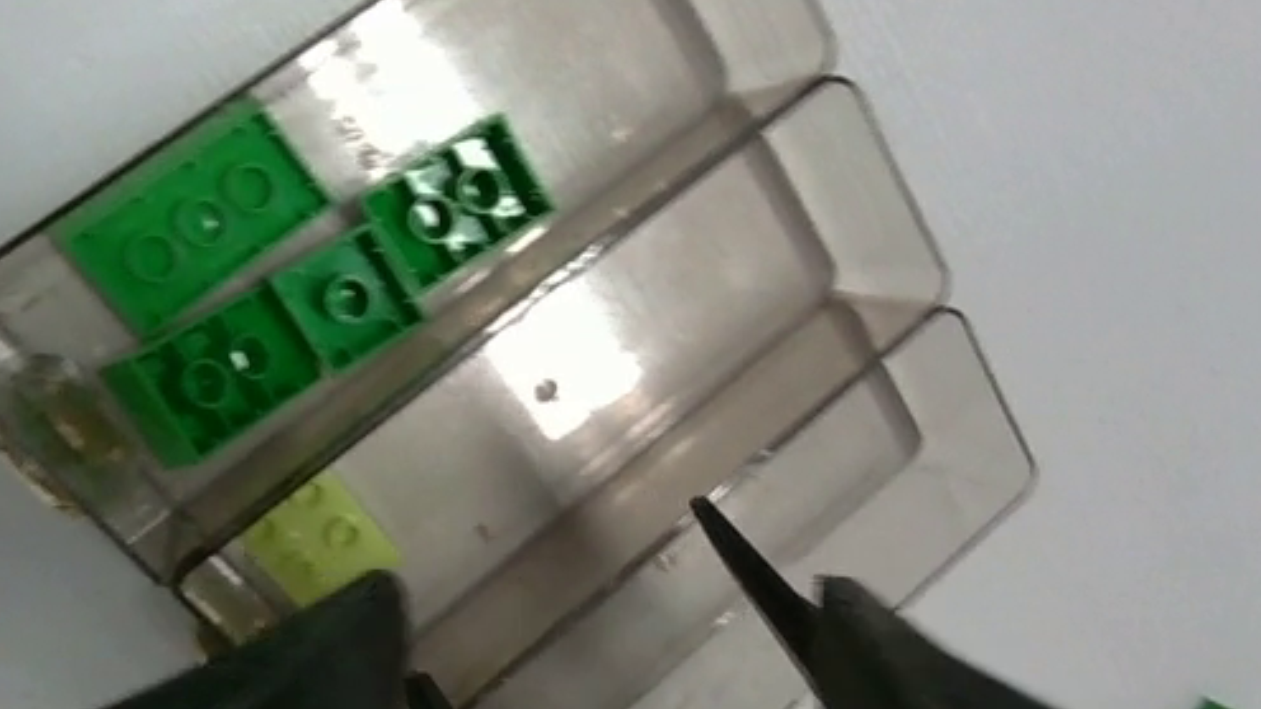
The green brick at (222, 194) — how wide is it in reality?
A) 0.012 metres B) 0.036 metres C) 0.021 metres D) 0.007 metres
B)
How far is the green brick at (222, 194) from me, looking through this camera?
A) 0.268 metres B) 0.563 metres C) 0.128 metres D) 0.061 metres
A)
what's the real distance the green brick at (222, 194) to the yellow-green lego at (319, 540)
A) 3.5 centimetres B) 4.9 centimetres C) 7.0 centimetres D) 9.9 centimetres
D)
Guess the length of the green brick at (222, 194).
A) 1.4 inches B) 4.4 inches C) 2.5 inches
C)
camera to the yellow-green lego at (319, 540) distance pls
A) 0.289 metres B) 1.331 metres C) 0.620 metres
A)
